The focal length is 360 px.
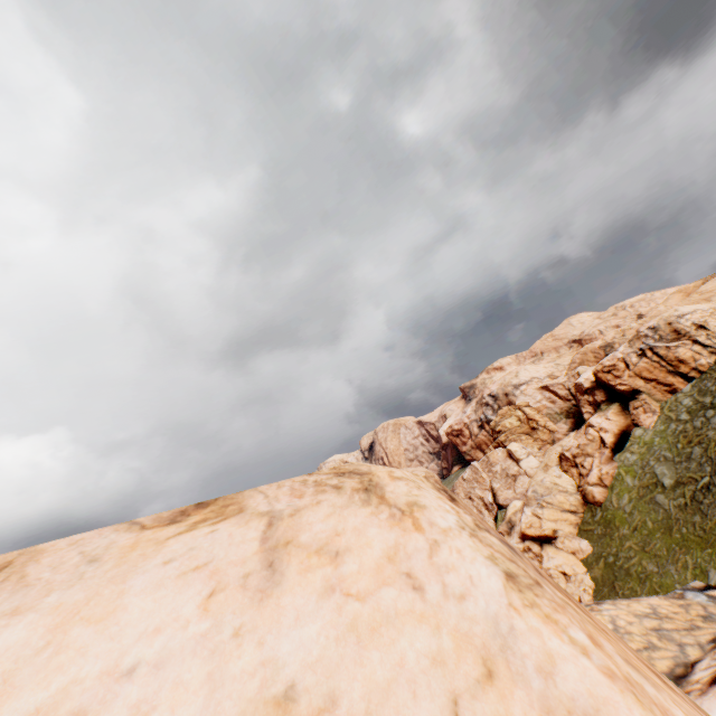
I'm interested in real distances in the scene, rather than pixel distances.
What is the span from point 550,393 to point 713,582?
26606mm

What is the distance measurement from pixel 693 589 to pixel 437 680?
8.15 metres

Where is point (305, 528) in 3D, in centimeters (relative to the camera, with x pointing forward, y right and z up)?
(438, -64, -209)

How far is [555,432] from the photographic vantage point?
141ft

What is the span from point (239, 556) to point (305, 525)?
852 millimetres

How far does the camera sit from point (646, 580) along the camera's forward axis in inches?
912

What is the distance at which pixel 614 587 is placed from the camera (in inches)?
972

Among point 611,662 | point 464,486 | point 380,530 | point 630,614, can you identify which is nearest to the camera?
point 611,662

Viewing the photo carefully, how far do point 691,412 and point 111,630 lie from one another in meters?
38.2

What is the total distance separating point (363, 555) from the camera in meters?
4.04

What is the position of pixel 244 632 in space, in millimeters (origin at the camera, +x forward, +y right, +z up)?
(3072, -974, -2357)

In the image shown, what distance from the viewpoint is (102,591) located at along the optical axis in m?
3.33

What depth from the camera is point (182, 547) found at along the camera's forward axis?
3.94m

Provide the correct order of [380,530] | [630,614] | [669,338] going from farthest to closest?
[669,338]
[630,614]
[380,530]

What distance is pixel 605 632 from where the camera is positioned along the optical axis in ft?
14.1

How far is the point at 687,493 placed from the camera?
24.5 meters

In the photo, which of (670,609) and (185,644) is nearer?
(185,644)

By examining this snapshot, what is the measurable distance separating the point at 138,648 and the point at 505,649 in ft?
10.1

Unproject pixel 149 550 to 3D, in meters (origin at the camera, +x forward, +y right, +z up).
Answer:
(3.88, -2.26, -2.09)

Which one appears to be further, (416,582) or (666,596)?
(666,596)

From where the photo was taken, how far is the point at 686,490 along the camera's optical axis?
24.8 meters

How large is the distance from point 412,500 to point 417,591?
1.54m

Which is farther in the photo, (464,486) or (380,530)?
(464,486)
